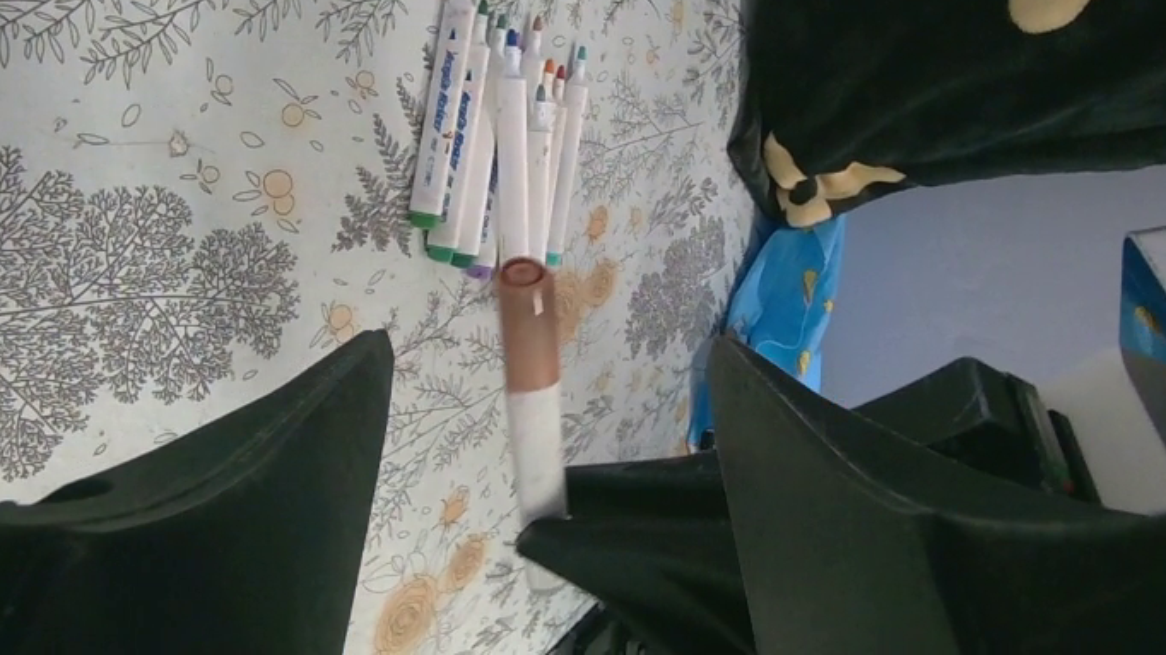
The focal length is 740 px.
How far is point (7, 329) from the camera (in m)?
0.19
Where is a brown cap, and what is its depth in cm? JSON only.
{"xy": [527, 286], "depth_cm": 15.6}
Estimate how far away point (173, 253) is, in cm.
22.7
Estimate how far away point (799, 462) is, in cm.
9.3
